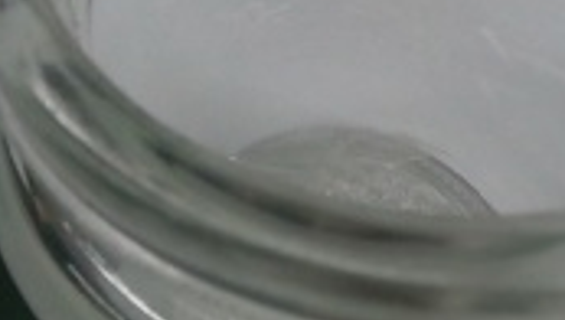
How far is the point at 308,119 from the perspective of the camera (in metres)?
0.162

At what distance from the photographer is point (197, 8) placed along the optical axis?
0.179 m

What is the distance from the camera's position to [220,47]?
173mm

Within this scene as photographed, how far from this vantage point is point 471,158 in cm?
15.8

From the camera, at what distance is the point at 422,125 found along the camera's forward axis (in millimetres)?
163

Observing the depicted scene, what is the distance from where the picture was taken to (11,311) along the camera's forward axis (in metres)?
0.077

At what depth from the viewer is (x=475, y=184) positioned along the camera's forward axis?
15.1 centimetres

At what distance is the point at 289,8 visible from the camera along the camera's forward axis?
18.1 centimetres

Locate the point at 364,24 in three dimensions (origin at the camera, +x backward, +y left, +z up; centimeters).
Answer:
(-17.9, -2.1, 3.5)

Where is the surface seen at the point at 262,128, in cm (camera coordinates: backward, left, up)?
(-16.0, 0.4, 0.7)

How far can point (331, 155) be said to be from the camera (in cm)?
15.2
